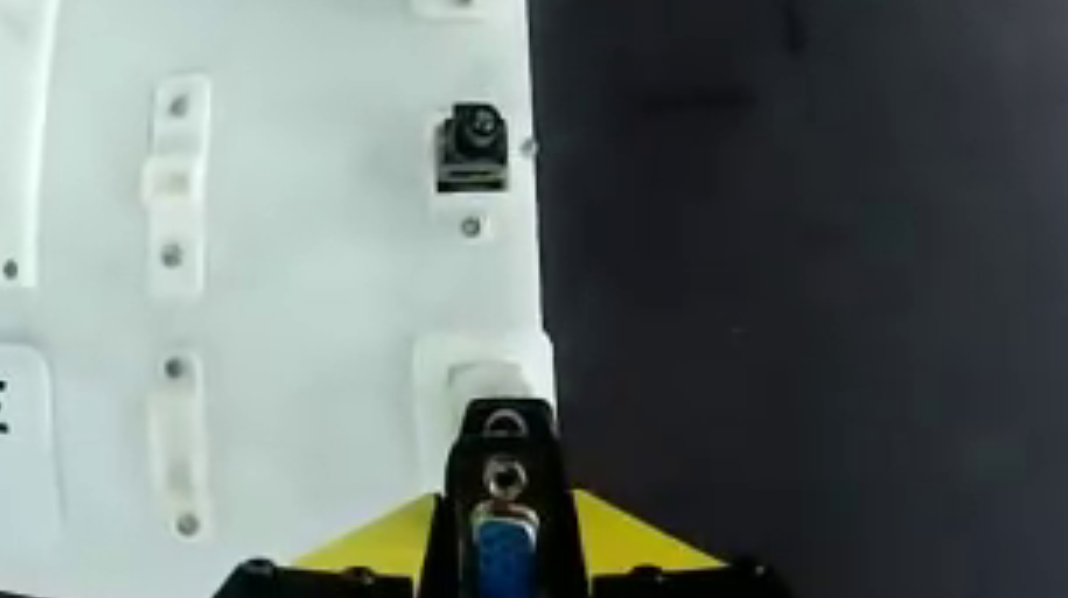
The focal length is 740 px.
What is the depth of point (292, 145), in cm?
18.4
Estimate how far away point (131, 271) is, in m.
0.17
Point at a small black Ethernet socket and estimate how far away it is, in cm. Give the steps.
Location: (474, 148)
Edge pixels: (472, 103), (472, 190)
Span in pixels = 190 − 103 = 87 px
Physical span ≈ 2.0 cm
Distance = focal length × physical span ÷ span in pixels = 740 × 2.0 ÷ 87 = 17.0 cm
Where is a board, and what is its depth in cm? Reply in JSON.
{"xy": [299, 155], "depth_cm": 18.4}
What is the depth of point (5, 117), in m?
0.17
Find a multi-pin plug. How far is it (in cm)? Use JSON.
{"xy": [502, 568], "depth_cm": 9.6}
